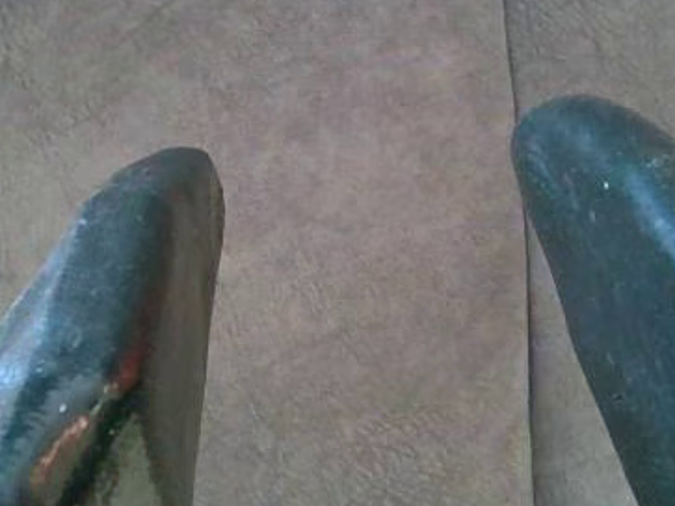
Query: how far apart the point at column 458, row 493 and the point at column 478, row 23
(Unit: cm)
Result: 18.2 cm or so.
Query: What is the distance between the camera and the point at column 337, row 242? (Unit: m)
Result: The point at column 337, row 242 sits about 0.270 m away.
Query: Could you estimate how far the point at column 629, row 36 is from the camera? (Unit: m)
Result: The point at column 629, row 36 sits about 0.296 m away.
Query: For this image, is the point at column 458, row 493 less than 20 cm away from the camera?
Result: No.
